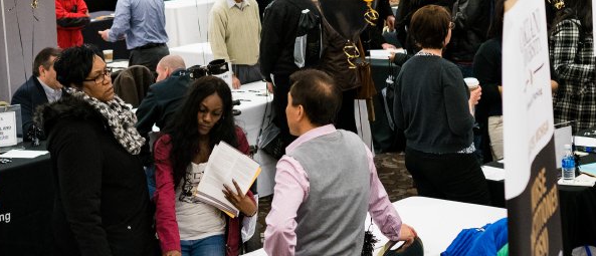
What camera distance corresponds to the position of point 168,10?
12197 mm

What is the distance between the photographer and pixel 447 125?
5.54 metres

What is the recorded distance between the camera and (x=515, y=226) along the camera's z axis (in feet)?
8.01

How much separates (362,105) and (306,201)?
4.09m

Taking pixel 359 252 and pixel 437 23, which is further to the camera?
pixel 437 23

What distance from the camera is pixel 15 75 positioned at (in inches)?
305

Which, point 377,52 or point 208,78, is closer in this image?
point 208,78

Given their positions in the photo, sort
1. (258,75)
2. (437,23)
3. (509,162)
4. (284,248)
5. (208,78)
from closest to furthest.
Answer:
(509,162)
(284,248)
(208,78)
(437,23)
(258,75)

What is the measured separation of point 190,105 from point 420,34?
150cm

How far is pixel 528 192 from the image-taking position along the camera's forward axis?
2.50m

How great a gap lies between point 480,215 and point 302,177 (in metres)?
1.59

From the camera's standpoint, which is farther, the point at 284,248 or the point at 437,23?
the point at 437,23

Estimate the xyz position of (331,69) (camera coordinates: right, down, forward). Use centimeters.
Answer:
(19, -34, 737)

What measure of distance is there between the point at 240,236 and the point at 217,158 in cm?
45

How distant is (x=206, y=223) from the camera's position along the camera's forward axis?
4.58 m

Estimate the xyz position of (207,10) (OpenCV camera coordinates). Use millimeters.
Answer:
(-909, -1181, 12628)

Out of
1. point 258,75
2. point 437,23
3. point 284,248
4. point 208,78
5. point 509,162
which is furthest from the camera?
point 258,75

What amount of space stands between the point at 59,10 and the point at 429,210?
5.32m

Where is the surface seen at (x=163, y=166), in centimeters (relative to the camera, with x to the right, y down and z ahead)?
(-48, 13, 443)

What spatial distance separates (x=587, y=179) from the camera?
525 cm

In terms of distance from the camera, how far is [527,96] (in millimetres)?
2500

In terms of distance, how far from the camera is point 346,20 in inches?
250

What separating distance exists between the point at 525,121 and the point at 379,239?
2.25 meters
